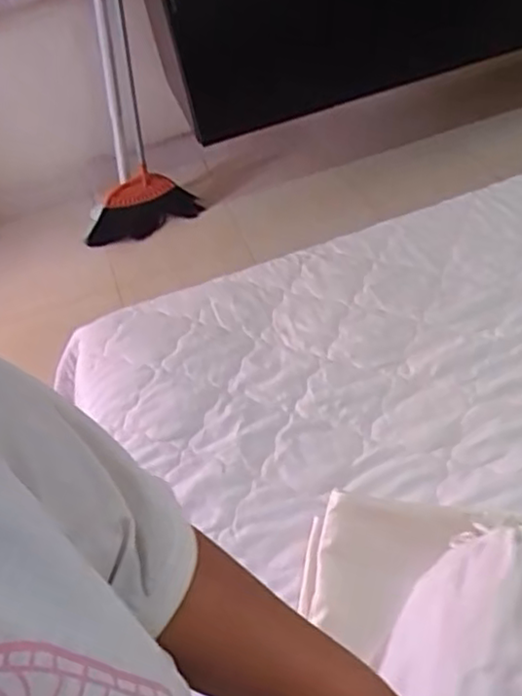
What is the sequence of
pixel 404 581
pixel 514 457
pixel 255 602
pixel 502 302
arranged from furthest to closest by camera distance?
pixel 502 302 → pixel 514 457 → pixel 404 581 → pixel 255 602

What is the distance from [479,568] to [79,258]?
5.956 feet

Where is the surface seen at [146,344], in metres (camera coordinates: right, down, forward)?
(-0.170, -0.005, 1.055)

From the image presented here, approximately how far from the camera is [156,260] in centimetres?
215.8

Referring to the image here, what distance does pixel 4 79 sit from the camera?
189.5 cm

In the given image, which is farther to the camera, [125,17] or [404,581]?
[125,17]

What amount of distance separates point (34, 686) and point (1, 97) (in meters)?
1.977

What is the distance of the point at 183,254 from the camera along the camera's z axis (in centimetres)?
216.3

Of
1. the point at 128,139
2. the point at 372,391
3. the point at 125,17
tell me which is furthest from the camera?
the point at 128,139

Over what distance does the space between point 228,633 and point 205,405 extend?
0.571 metres

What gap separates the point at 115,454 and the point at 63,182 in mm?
1881

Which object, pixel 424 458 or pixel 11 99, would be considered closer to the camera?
pixel 424 458

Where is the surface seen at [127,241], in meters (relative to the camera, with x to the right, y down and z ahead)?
(-0.398, -0.316, 2.137)

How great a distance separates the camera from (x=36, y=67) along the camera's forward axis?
1.895m

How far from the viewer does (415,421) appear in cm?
89.6

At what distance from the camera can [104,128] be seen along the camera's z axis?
206.0 centimetres

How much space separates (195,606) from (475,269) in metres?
0.831

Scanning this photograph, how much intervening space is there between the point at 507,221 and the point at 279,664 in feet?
3.079

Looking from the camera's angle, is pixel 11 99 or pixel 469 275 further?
pixel 11 99

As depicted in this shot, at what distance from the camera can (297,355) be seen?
1.005 m

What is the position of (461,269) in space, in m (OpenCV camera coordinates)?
(0.314, -0.124, 1.086)

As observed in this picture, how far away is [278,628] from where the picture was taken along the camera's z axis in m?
0.394

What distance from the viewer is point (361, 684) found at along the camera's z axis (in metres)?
0.383
